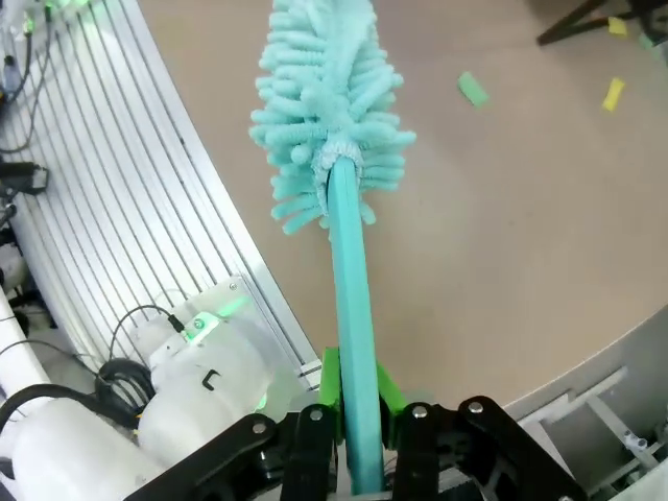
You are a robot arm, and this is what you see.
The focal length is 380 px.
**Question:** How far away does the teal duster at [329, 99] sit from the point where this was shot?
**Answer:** 0.144 metres.

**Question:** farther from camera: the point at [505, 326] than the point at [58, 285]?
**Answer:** No.

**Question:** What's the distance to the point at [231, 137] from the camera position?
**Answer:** 0.383 metres.

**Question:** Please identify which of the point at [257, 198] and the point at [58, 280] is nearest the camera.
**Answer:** The point at [257, 198].

